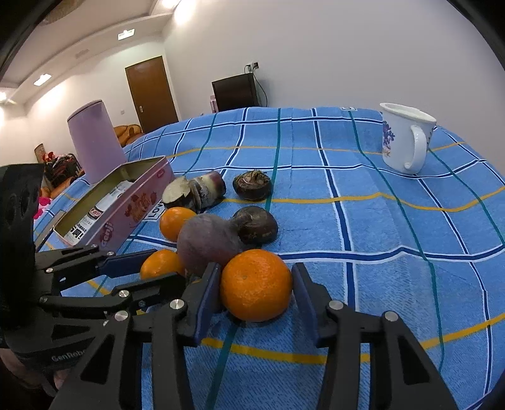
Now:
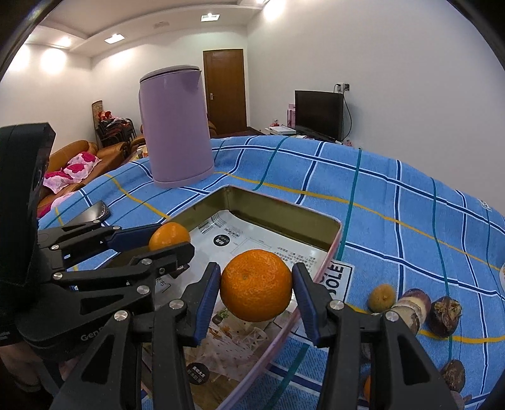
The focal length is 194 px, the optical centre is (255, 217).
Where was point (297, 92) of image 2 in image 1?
[213, 83]
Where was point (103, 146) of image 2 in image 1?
[54, 187]
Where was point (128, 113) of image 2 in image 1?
[68, 148]
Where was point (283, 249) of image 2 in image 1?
hidden
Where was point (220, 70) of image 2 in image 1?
[144, 82]
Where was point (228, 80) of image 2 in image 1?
[153, 88]
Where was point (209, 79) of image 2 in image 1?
[135, 92]
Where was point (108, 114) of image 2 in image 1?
[51, 154]
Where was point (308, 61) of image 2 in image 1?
[219, 51]
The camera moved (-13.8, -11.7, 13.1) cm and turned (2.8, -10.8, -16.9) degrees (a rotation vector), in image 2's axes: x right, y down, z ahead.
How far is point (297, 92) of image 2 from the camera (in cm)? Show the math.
Same point in image 1: (213, 83)
Lens distortion: too large to triangulate
Estimated depth: about 181.4 cm
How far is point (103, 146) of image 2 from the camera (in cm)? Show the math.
Same point in image 1: (54, 187)
Lens distortion: too large to triangulate
Estimated depth: about 276.7 cm
